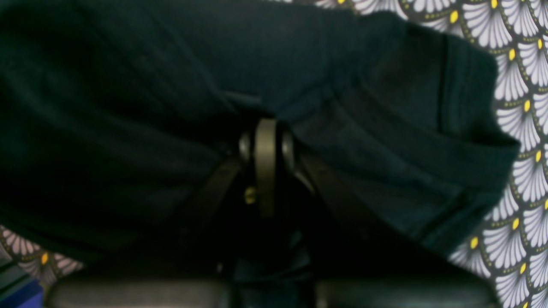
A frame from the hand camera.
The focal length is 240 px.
### How far does the point at column 384, row 27 lie from the point of view of this shot? [cm]
Approx. 11.4cm.

### What's the distance to the point at column 108, row 188 from the camera position? [cm]
Approx. 11.7cm.

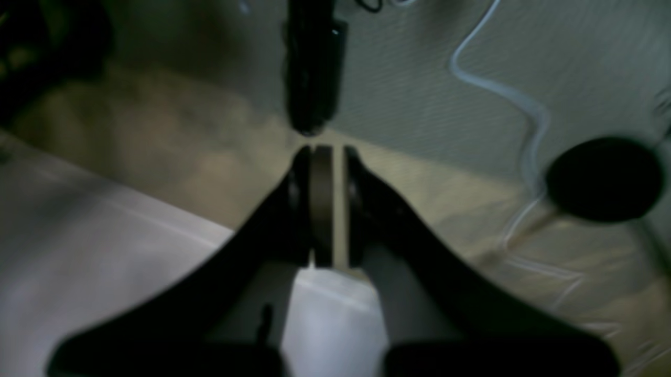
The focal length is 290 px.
### How far does the point at column 240, row 305 lie from the point of view of this shot? [cm]
Approx. 5.4cm.

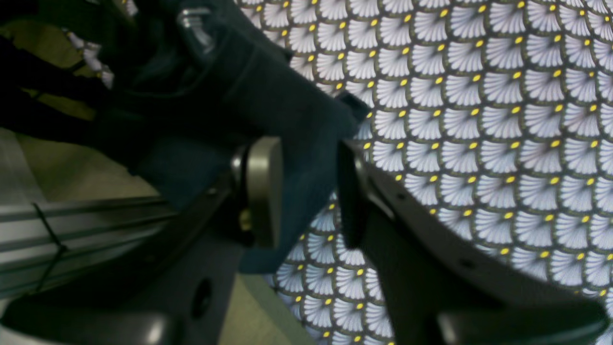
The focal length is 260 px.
### How far does the point at column 59, row 52 lie from the point of view of this shot? [cm]
Approx. 125.9cm.

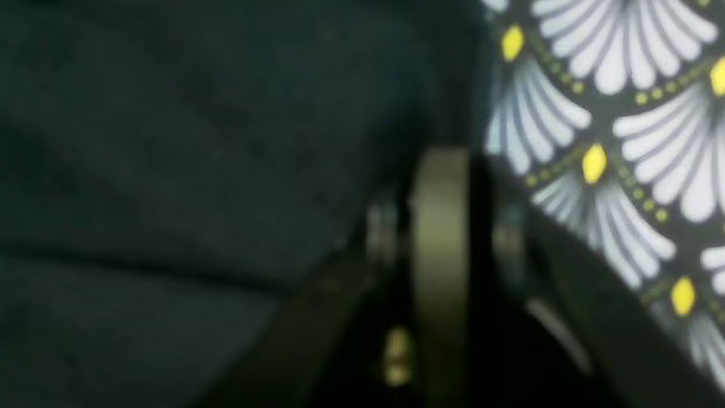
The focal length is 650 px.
### How far does the point at column 345, row 148 lie from the point of view of this shot? [cm]
Approx. 12.9cm.

